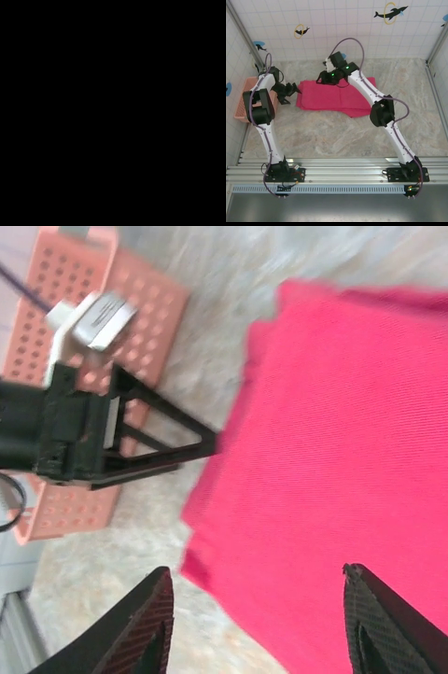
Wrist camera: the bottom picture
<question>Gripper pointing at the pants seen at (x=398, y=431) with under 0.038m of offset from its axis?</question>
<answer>No</answer>
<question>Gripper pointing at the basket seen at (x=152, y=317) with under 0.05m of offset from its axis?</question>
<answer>No</answer>
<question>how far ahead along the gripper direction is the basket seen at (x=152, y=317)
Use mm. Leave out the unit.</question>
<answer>281</answer>
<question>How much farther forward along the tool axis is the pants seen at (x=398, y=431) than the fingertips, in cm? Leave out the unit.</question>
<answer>11.0</answer>
